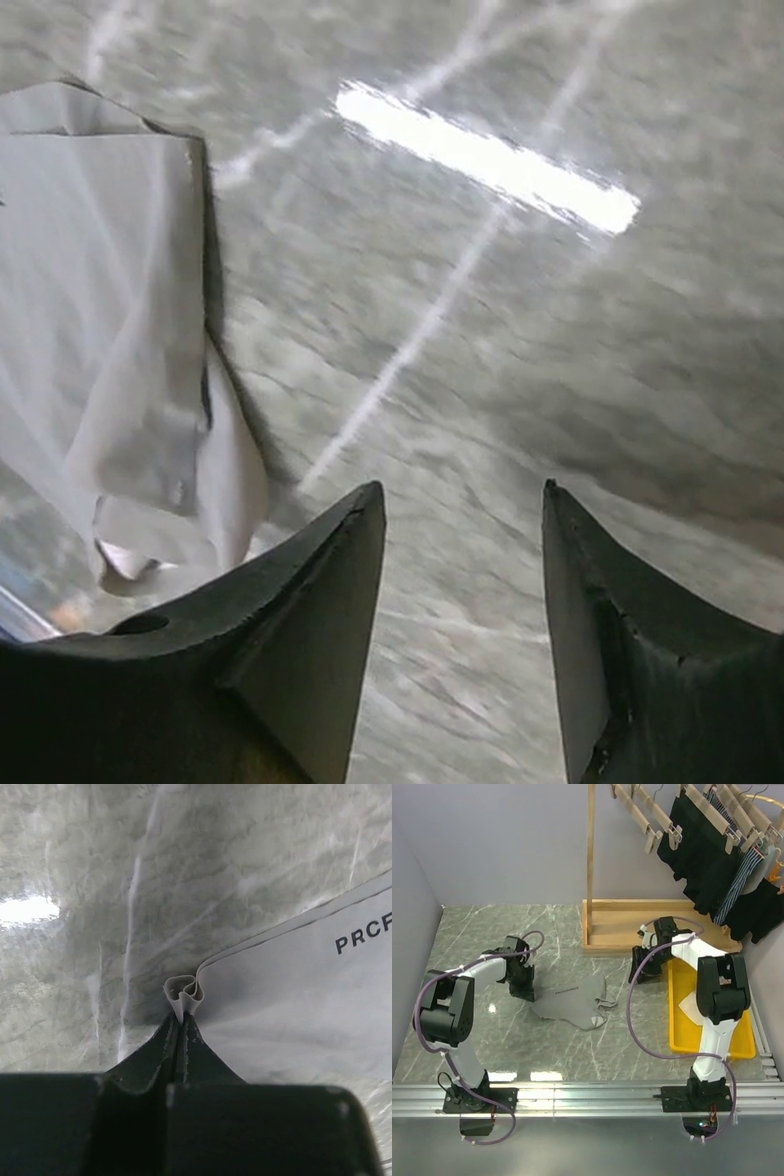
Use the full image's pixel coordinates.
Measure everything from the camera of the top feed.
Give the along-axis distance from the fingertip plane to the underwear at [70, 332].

Approximately 3.7 in.

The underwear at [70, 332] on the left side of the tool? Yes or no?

Yes.

